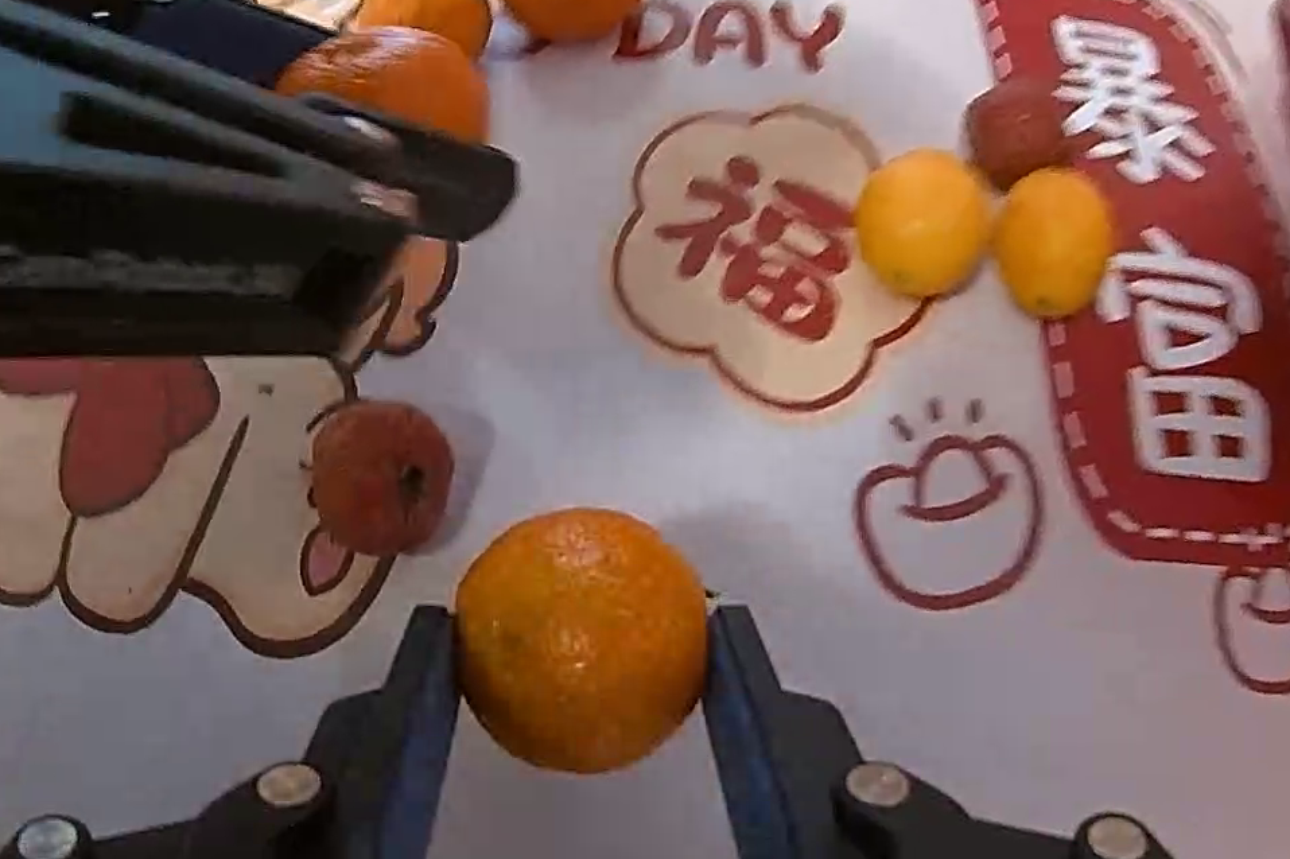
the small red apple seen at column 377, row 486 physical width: 30 millimeters
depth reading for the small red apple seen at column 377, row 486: 164 millimeters
